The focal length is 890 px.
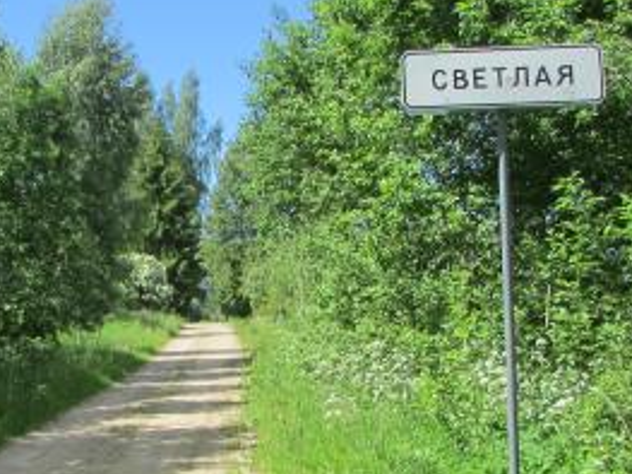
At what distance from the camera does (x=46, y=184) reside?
64.8ft

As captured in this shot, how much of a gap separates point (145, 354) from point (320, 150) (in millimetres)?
13371

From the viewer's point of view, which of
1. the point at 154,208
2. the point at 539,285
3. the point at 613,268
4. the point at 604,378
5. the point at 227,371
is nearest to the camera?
the point at 604,378

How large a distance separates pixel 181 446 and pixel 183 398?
5858 mm

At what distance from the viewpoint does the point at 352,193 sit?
16899 mm

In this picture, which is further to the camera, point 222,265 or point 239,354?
point 222,265

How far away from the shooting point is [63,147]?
68.2 feet

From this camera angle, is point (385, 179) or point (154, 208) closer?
point (385, 179)

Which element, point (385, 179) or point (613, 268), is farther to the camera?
point (385, 179)

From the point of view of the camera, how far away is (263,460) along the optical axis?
9.94m

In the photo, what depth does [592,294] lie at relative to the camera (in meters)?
8.14

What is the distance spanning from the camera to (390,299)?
13.9m

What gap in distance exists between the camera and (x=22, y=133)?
1892 cm

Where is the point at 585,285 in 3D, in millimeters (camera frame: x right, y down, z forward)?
(2399, 448, 8427)

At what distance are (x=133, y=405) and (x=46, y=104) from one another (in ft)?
24.4

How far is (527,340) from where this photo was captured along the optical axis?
9.21 metres

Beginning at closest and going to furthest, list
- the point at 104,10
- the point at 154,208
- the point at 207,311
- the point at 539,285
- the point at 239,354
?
the point at 539,285 → the point at 239,354 → the point at 104,10 → the point at 154,208 → the point at 207,311

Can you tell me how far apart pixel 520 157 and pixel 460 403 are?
14.9ft

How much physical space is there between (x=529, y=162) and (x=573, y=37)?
1.90 meters

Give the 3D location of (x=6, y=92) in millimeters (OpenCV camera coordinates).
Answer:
(-6772, -3136, 18938)

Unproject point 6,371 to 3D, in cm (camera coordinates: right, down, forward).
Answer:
(-569, 247, 1576)

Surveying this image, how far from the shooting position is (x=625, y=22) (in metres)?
10.9

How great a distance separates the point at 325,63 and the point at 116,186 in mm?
17292
